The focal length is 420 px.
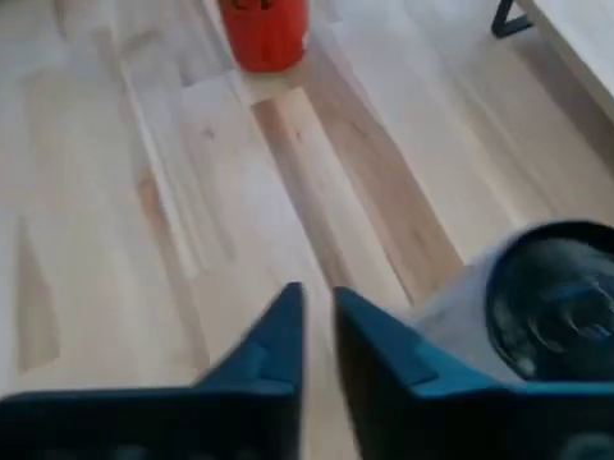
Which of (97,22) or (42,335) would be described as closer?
(42,335)

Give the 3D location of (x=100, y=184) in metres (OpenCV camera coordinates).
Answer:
(-0.160, -0.035, 0.314)

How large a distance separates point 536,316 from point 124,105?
1.093 feet

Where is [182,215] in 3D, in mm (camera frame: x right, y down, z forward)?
(-92, -11, 302)

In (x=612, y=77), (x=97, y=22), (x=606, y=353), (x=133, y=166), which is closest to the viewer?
(x=606, y=353)

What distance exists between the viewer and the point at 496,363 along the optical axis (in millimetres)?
114

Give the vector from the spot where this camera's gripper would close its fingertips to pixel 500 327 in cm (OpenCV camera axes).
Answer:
(4.7, 0.8, 0.5)

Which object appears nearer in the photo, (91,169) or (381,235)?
(381,235)

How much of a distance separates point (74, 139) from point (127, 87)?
0.062 metres

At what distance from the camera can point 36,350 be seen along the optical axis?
0.901 feet

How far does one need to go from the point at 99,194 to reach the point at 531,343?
0.301 metres

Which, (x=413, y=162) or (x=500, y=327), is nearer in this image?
(x=500, y=327)

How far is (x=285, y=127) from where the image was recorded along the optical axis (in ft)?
1.052

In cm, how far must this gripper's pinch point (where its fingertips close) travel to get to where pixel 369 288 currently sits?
17.3

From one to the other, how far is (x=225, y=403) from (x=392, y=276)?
0.832 feet

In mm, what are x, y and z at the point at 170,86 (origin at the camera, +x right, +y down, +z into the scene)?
(-114, -120, 340)

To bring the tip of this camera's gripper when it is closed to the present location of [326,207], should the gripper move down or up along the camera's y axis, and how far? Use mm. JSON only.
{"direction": "up", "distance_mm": 35}

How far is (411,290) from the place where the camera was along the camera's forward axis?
0.275 metres

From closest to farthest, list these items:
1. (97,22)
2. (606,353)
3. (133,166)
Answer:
(606,353) < (133,166) < (97,22)

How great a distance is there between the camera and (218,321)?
0.275 m

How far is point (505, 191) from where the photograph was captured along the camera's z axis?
294mm

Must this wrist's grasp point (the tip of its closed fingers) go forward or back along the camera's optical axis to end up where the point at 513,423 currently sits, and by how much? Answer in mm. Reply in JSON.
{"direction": "back", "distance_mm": 73}

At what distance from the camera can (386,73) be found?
1.086 feet

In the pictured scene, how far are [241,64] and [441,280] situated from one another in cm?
22.8

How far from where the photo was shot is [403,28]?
344 millimetres

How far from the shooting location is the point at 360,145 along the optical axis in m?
0.312
